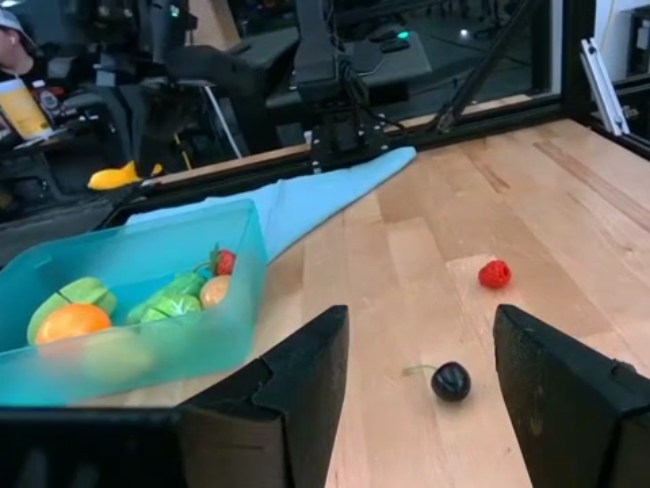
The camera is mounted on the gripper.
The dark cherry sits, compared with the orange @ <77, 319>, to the right in the photo.
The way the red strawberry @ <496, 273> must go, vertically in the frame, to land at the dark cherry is down.
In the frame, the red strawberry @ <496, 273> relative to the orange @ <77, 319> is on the right.
